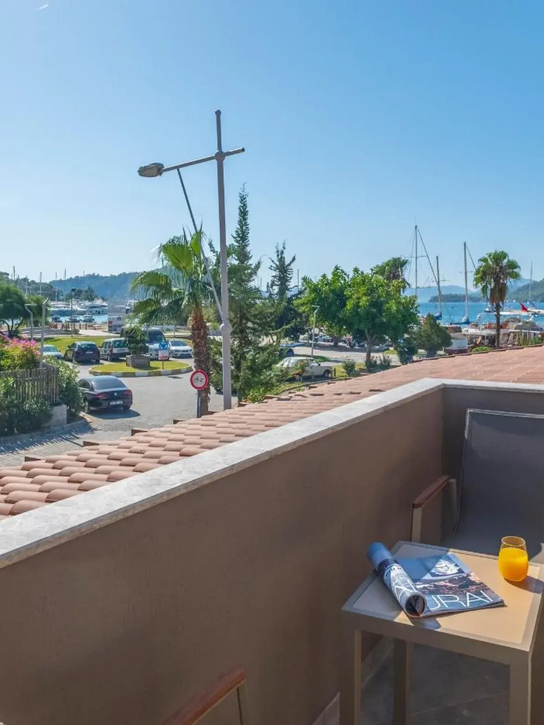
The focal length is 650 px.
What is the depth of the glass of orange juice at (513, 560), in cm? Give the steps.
Edge pixels: (513, 536), (513, 583)
Actual size ≈ 20.5 cm
Apparent size = 583 - 536 = 47 px
Depth = focal length · actual size / apparent size = 650 · 20.5 / 47 = 283.5 cm
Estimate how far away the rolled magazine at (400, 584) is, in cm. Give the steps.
Edge pixels: (369, 545), (422, 615)
Actual size ≈ 35.4 cm
Apparent size = √((422 - 369)² + (615 - 545)²) = 88 px
Depth = focal length · actual size / apparent size = 650 · 35.4 / 88 = 261.5 cm
